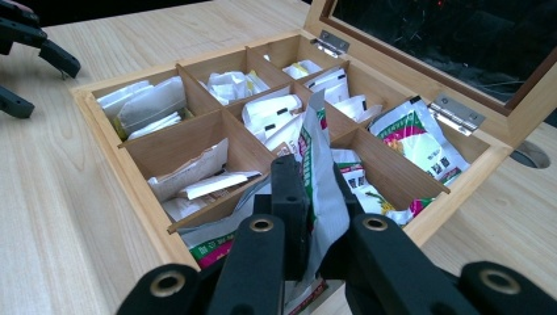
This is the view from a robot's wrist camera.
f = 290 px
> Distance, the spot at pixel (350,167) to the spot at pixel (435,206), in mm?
Roughly 58 millimetres
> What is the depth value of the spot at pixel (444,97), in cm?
Roughly 22.9 centimetres
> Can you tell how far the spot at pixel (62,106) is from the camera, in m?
Roughly 0.304 metres
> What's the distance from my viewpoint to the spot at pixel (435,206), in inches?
Roughly 6.3 inches
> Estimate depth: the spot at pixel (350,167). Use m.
Roughly 0.197 metres
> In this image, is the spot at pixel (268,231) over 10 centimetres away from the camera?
Nope
